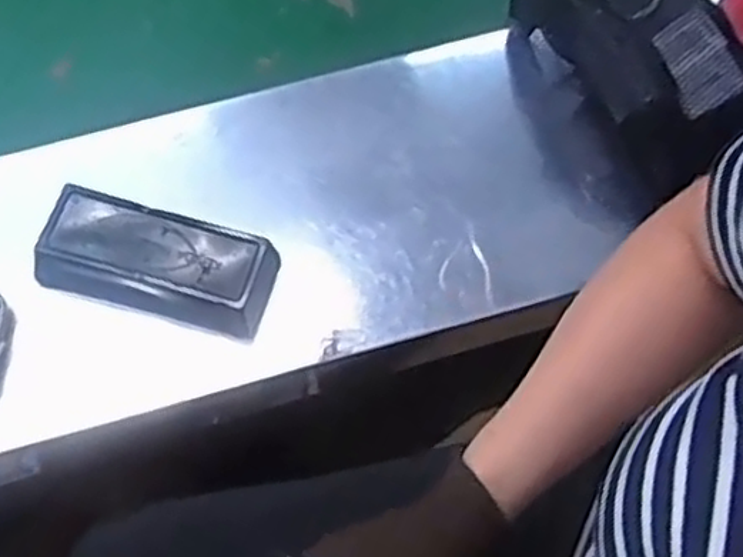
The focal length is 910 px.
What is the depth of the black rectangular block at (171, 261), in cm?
61.7
